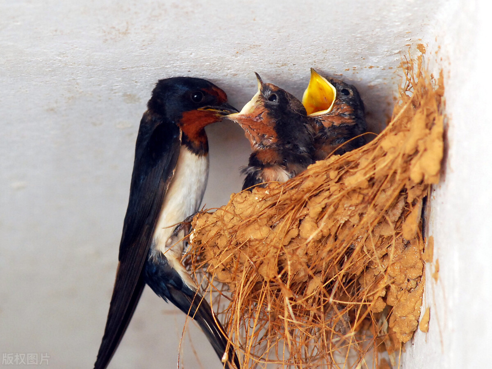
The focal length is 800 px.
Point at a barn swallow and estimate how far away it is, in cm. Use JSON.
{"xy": [274, 135], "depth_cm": 28.0}
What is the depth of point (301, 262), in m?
0.251
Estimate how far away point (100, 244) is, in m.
0.326
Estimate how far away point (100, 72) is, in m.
0.271
